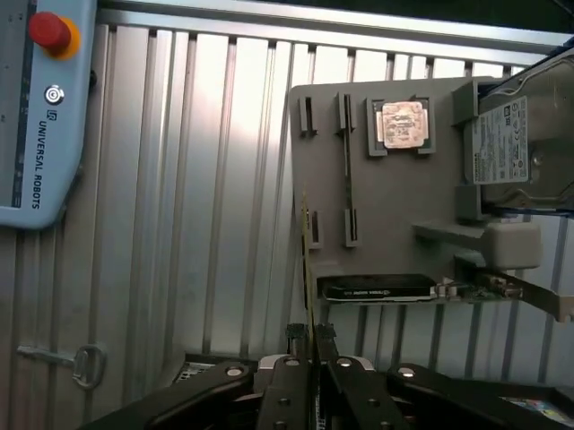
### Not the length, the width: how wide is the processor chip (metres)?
0.047 m

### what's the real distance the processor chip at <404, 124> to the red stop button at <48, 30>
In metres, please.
0.320 m

